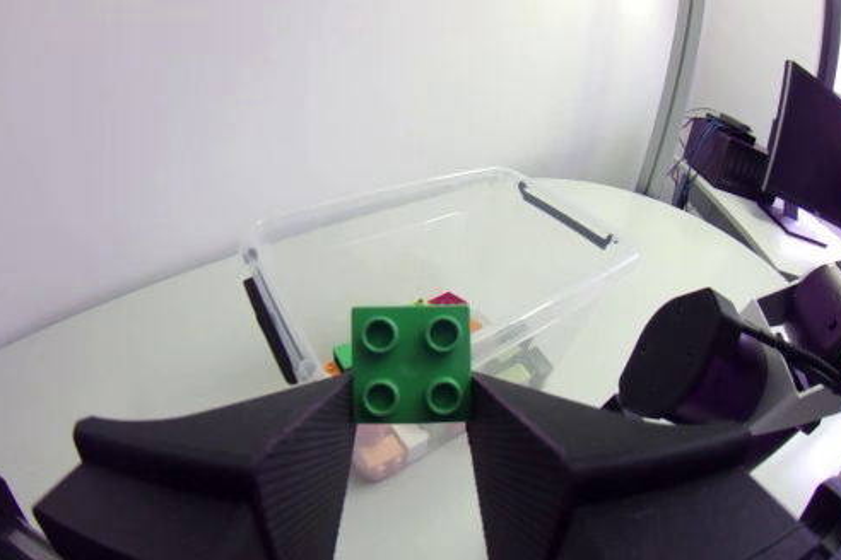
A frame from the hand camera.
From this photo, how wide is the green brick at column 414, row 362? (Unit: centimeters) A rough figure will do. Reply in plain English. I'd put it at 3 cm.
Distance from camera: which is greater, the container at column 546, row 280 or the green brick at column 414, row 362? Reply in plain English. The container lies farther out.
